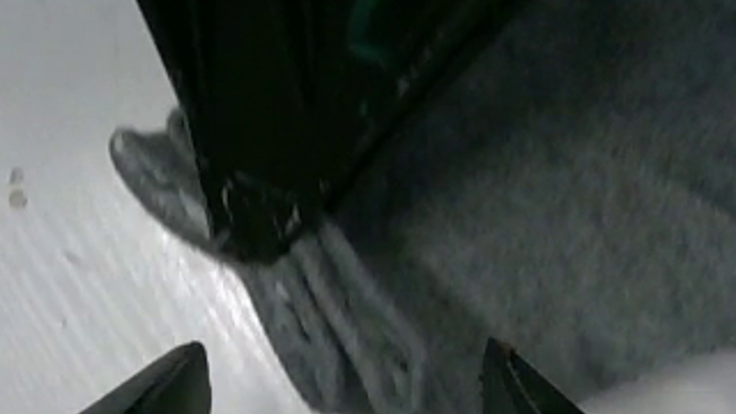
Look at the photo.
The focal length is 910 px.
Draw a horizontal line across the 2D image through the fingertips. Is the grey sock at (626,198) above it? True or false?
true
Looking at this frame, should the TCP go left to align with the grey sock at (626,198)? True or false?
false
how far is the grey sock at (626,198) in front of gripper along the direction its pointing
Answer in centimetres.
3.6 cm
